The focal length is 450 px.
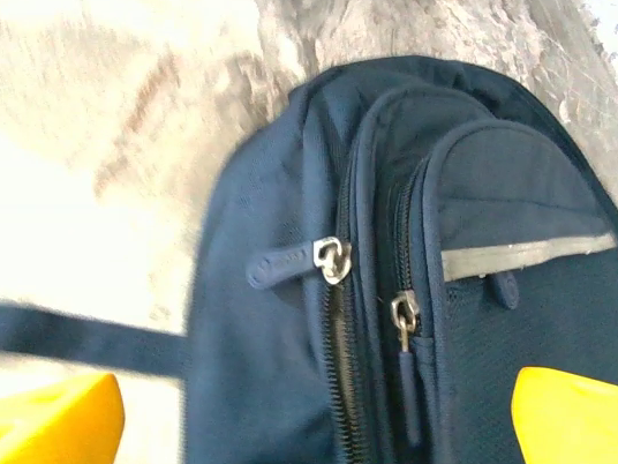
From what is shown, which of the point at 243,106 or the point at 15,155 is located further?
the point at 243,106

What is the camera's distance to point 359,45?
388mm

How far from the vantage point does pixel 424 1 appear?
1.461ft

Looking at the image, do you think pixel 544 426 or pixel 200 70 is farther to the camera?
pixel 200 70

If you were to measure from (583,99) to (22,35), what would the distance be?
51.6cm

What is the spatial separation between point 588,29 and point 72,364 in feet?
2.107

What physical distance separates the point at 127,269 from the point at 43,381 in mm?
67

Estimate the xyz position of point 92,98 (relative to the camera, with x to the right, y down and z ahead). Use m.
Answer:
(-0.139, -0.085, 0.287)

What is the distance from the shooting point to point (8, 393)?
0.704 ft

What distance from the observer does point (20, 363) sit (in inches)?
8.68

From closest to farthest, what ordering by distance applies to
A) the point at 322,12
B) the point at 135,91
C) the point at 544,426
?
the point at 544,426 → the point at 135,91 → the point at 322,12

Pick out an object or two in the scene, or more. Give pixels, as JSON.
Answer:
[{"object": "backpack", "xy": [268, 328]}]

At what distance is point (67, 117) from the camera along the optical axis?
0.277m

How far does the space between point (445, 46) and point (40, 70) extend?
1.128 feet

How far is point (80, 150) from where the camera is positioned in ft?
0.889

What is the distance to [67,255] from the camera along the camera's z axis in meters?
0.246

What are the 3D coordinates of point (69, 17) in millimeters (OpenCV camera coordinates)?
(-164, -147, 305)

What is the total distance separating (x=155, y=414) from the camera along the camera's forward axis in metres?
0.231
